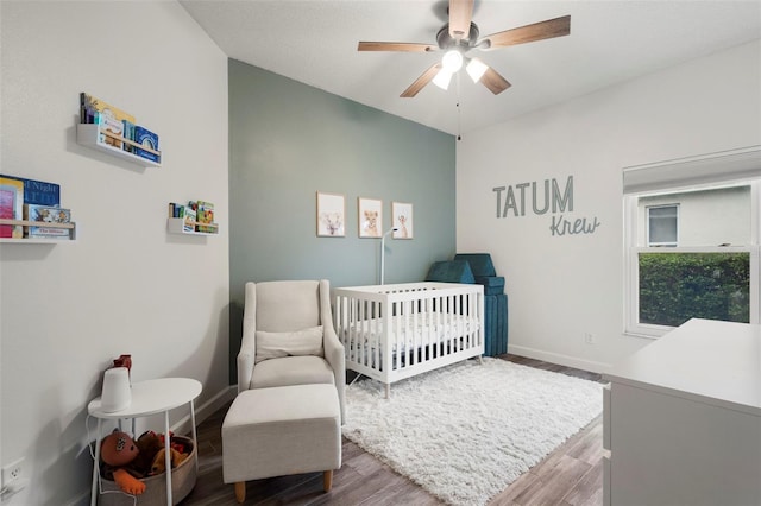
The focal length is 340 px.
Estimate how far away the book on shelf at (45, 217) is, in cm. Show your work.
Opposite edges: (24, 217), (71, 217)
Physical size ≈ 17.5 cm
Size in pixels = 71 - 24 = 47 px
Distance from the camera = focal length × physical size / size in pixels = 340 × 17.5 / 47 = 126.6 cm
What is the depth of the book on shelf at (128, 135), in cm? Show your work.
Opposite edges: (128, 121), (129, 152)
Physical size ≈ 15.1 cm
Size in pixels = √((129 - 128)² + (152 - 121)²) = 31 px
Distance from the camera = focal length × physical size / size in pixels = 340 × 15.1 / 31 = 165.6 cm
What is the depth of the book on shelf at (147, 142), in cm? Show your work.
Opposite edges: (135, 125), (159, 162)
Physical size ≈ 22.8 cm
Size in pixels = √((159 - 135)² + (162 - 125)²) = 44 px
Distance from the camera = focal length × physical size / size in pixels = 340 × 22.8 / 44 = 176.2 cm
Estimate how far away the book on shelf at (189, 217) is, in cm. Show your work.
Opposite edges: (188, 205), (187, 232)
Physical size ≈ 17.1 cm
Size in pixels = √((188 - 187)² + (232 - 205)²) = 27 px
Distance from the camera = focal length × physical size / size in pixels = 340 × 17.1 / 27 = 215.3 cm
